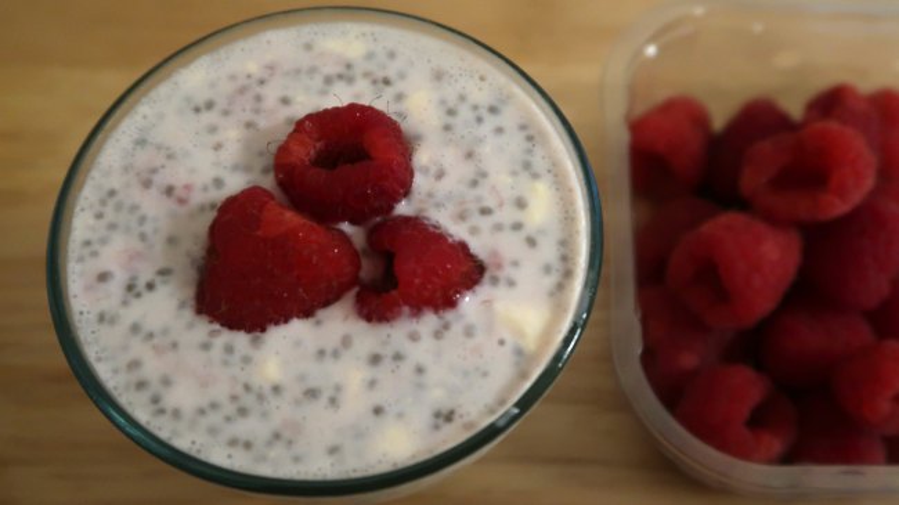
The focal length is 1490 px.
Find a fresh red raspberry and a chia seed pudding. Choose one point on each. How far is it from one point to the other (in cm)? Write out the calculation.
Fresh red raspberry: pixel (270, 264), depth ≈ 21.4 cm
Chia seed pudding: pixel (328, 353), depth ≈ 21.8 cm
Difference in the image plane ≈ 1.5 cm
Depth difference = 21.8 − 21.4 = 0.4 cm
Distance = √(difference in the image plane² + depth difference²) = √(1.5² + 0.4²) = 1.6 cm
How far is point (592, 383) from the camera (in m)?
0.261
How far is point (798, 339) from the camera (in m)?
0.256
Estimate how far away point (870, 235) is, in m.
0.257
